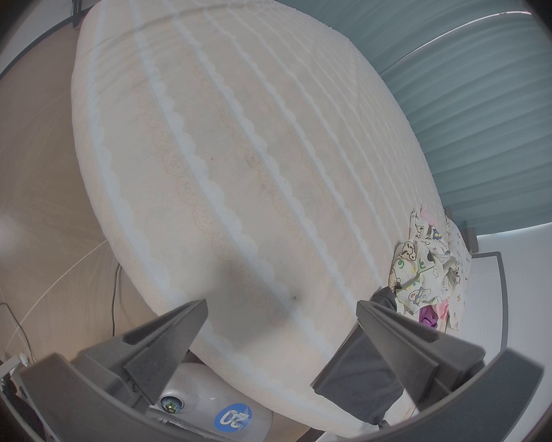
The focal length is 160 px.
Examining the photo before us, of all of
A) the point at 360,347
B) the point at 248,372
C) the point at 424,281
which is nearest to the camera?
the point at 248,372

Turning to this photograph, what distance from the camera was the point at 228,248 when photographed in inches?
5.54

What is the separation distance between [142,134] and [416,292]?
472mm

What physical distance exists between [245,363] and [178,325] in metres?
0.115

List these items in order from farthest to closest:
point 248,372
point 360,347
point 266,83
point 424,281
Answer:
point 424,281
point 266,83
point 360,347
point 248,372

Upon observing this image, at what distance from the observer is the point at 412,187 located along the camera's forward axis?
1.480 ft

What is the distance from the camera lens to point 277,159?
7.32 inches

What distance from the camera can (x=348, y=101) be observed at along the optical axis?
32.4 cm

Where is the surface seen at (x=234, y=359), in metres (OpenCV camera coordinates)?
(-0.041, 0.131, 0.124)

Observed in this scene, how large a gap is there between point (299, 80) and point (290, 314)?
0.371 meters

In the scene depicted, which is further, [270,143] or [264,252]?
[270,143]

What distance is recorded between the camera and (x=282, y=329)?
150 millimetres

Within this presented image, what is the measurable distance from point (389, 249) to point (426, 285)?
0.118m

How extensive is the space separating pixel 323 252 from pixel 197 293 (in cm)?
14.5

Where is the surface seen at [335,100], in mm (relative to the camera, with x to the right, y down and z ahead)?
(126, -259, 292)

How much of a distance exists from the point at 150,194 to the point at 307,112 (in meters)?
0.248

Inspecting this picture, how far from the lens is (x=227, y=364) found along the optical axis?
0.390 feet

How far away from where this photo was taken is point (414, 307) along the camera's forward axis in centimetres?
25.5

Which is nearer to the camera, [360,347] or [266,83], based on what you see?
[360,347]

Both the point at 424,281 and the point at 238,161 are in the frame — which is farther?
the point at 424,281

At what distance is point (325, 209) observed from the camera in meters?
0.210

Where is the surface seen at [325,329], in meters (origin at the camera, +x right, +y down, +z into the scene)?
(0.062, 0.136, 0.177)

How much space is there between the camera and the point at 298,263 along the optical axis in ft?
0.574
